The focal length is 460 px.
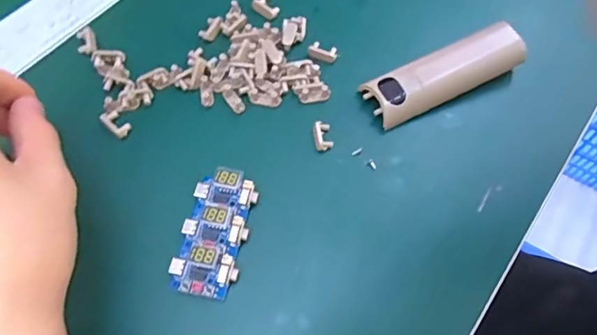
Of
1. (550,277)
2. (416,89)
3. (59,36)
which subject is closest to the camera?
(416,89)

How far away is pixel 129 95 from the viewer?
28.6 cm

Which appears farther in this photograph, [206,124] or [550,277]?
[550,277]

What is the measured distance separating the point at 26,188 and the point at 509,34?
0.910 feet

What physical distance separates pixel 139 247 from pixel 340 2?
212 mm

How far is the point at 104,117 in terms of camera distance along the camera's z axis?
278 millimetres

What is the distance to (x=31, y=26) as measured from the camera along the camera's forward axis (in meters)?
0.32

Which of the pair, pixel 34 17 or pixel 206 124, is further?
pixel 34 17

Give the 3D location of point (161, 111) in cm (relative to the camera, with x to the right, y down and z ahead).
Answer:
(-8.2, -3.3, 28.7)

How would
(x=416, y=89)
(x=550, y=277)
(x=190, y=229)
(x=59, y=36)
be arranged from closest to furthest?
(x=190, y=229)
(x=416, y=89)
(x=59, y=36)
(x=550, y=277)

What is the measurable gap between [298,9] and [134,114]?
0.431 feet

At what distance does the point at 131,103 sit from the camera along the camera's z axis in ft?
0.93

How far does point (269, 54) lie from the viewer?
11.73 inches

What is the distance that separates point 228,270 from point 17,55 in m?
0.20

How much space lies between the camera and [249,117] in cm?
28.8

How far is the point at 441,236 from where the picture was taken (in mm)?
298

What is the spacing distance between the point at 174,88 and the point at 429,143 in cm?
16.2

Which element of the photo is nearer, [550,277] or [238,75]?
[238,75]

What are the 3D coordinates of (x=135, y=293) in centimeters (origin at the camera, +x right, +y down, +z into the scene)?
(-8.1, 6.3, 23.6)

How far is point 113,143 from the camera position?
0.28 m

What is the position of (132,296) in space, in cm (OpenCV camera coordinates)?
(-8.2, 6.5, 23.5)

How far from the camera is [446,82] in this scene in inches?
11.06

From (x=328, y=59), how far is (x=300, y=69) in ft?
0.07
